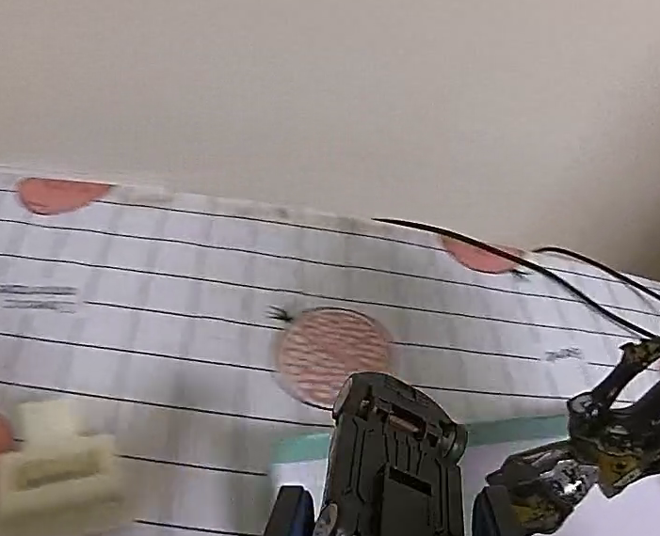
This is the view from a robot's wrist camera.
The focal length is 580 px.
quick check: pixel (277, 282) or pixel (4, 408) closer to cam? pixel (4, 408)
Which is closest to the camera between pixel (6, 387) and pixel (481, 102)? pixel (6, 387)
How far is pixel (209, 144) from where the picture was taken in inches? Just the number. 17.1
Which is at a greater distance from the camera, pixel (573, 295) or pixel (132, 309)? pixel (573, 295)
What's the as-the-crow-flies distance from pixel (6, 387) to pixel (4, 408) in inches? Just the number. 0.5
